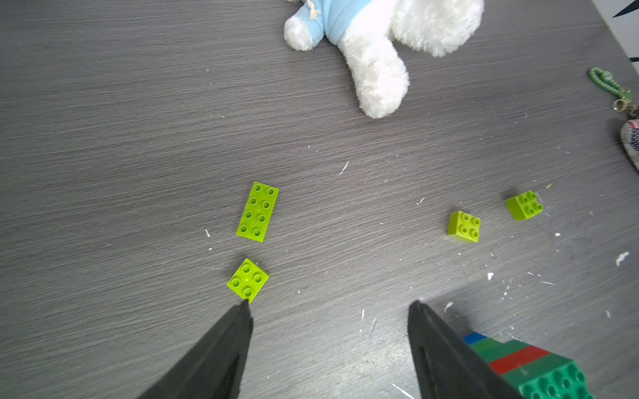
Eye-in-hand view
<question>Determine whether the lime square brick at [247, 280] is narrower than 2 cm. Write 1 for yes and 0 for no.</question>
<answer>0</answer>
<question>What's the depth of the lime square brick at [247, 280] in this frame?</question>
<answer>approx. 23.8 cm</answer>
